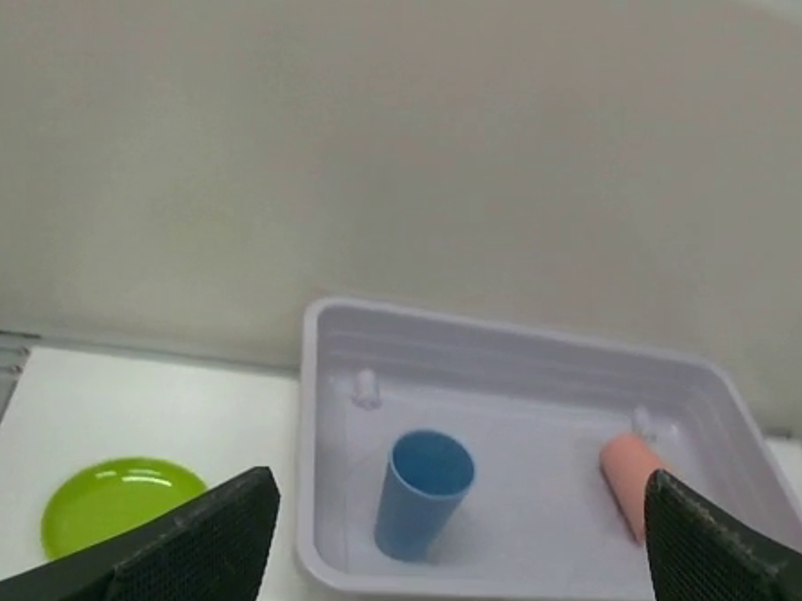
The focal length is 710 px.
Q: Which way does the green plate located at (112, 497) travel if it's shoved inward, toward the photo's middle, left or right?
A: right
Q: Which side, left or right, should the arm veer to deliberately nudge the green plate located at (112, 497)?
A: left
